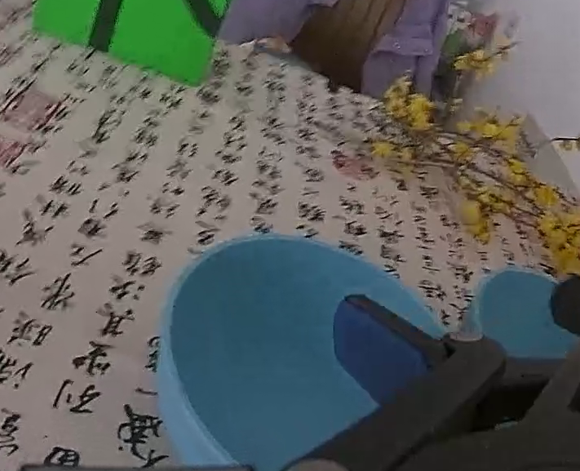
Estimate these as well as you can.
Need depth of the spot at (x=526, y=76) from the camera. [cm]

About 172.2 centimetres from the camera.

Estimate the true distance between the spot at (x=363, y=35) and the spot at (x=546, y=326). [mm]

That's roughly 903 millimetres.

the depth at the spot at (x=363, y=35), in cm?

117.6 centimetres or so.

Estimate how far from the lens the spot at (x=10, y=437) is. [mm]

Around 244 millimetres.

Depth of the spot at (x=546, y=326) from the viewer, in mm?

Maybe 397 millimetres.

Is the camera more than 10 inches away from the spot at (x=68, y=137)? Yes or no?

Yes.

